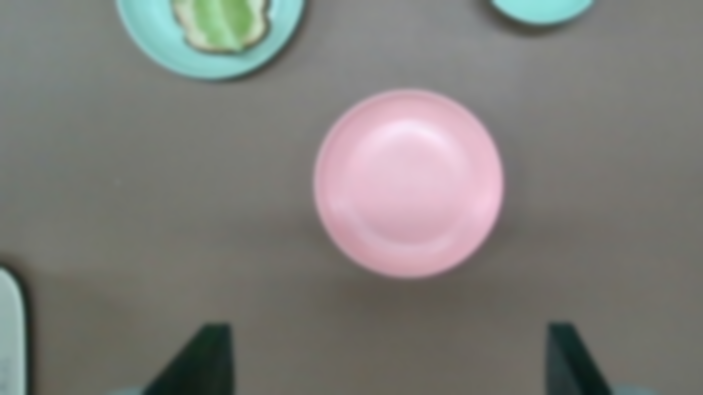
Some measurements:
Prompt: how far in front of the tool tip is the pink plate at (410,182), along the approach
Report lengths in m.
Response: 0.416 meters forward.

